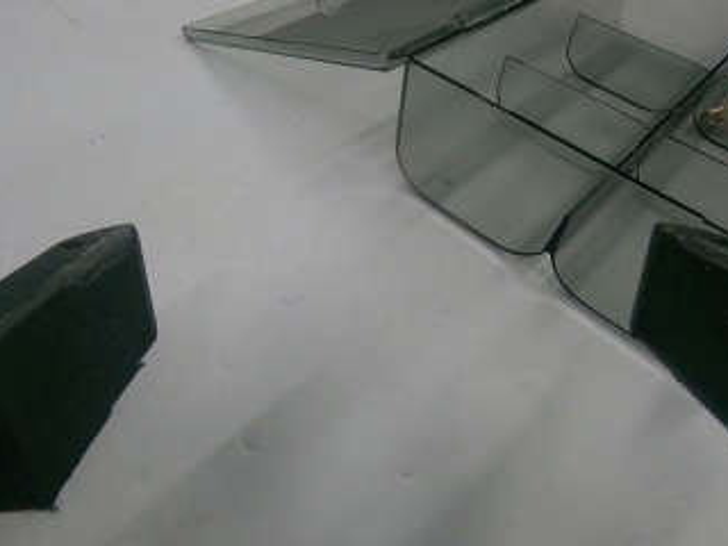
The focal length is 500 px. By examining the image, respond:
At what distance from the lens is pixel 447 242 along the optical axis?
0.159 m

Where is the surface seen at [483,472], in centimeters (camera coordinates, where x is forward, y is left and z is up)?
(11.5, -2.8, -4.6)

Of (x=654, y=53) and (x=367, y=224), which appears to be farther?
(x=654, y=53)

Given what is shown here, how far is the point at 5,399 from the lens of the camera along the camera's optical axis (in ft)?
0.177

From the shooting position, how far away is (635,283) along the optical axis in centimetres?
15.4

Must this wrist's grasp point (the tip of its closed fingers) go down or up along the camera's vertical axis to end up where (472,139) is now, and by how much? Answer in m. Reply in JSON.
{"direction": "up", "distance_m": 0.038}

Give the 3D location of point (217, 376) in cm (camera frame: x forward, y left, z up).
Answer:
(12.4, 3.7, -2.6)

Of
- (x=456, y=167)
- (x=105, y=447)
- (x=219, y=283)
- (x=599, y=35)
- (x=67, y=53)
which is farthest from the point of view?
(x=599, y=35)

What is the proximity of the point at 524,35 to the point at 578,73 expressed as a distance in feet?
0.169

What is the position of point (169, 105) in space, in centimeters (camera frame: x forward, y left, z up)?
(19.0, 7.5, 6.4)

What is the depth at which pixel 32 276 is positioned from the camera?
64 millimetres

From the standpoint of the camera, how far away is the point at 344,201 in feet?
0.544

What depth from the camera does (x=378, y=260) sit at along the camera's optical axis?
0.496 ft

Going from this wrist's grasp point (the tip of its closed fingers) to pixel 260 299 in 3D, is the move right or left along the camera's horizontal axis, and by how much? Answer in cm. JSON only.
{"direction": "left", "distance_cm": 3.5}

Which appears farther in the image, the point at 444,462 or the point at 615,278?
the point at 615,278

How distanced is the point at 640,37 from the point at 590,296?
7.63 inches

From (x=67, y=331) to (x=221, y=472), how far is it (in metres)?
0.060

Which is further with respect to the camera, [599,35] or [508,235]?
[599,35]

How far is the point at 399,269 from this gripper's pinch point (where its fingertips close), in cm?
4.3

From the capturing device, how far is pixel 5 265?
0.139 metres

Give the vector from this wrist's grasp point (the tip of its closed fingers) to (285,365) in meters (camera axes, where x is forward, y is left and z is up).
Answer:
(0.020, 0.026, -0.028)

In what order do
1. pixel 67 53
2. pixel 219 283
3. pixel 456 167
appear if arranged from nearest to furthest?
pixel 219 283
pixel 456 167
pixel 67 53

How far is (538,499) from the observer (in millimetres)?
112

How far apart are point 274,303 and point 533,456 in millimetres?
78

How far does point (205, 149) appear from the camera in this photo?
0.579 feet

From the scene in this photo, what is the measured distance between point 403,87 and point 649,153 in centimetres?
11.3
